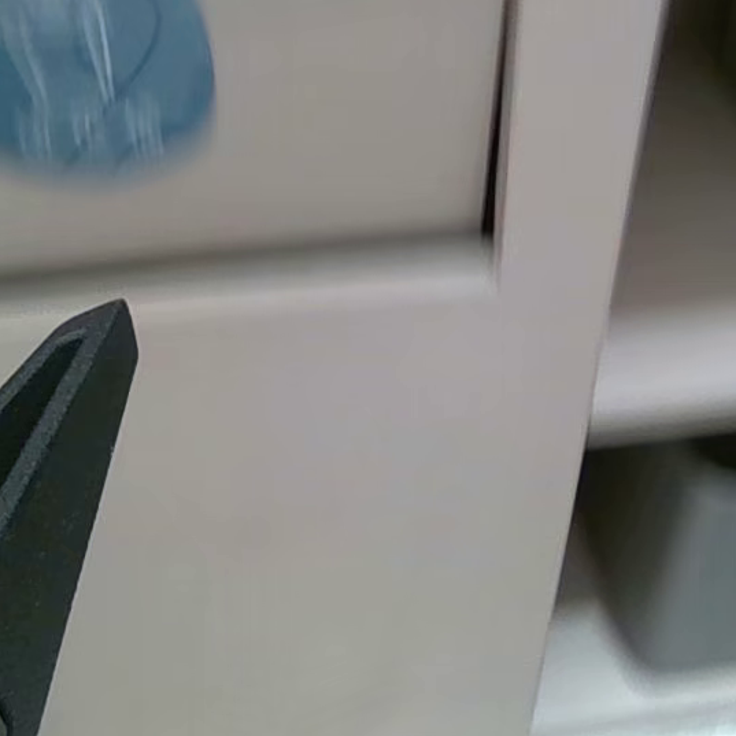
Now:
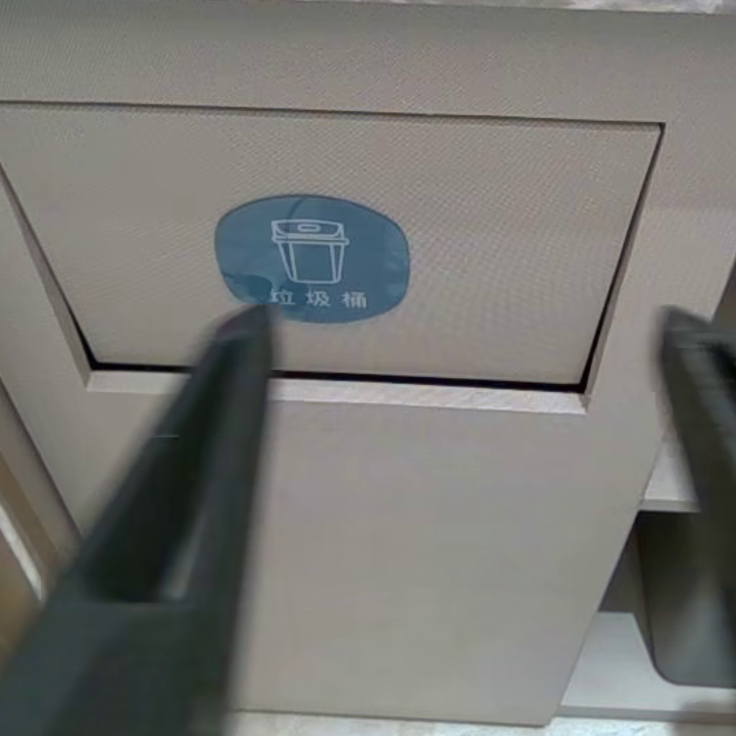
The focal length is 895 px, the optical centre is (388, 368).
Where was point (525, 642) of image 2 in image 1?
[476, 646]
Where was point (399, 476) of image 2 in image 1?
[265, 421]
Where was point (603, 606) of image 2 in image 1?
[560, 603]
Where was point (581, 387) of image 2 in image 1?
[486, 231]
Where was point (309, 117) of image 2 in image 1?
out of view
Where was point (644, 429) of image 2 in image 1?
[579, 285]
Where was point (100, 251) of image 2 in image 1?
out of view
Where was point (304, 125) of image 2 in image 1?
out of view
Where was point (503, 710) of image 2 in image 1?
out of view
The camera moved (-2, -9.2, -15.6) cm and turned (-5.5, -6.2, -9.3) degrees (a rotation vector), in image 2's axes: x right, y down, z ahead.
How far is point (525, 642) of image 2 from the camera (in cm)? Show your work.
Same point in image 1: (476, 646)
Lens distortion: small
Without the rotation = (476, 646) rotated by (5.5, 6.2, 9.3) degrees = (532, 576)
Parallax in y = 576 - 642 = -66 px
Pixels from centre = 576 - 368 = 208 px
Depth = (focal length * move down - pixels from centre * move ahead) / parallax = (895 * (-9.2) - 208 * (-15.6)) / (-66) = (-8234 - (-3244.8)) / (-66) = -4989.2 / (-66) = 75.6 cm
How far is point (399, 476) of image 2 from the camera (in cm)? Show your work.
Same point in image 1: (265, 421)
Lens distortion: small
Without the rotation = (265, 421) rotated by (5.5, 6.2, 9.3) degrees = (362, 323)
Parallax in y = 323 - 476 = -153 px
Pixels from centre = 323 - 368 = -45 px
Depth = (focal length * move down - pixels from centre * move ahead) / parallax = (895 * (-9.2) - (-45) * (-15.6)) / (-153) = (-8234 - 702) / (-153) = -8936 / (-153) = 58.4 cm
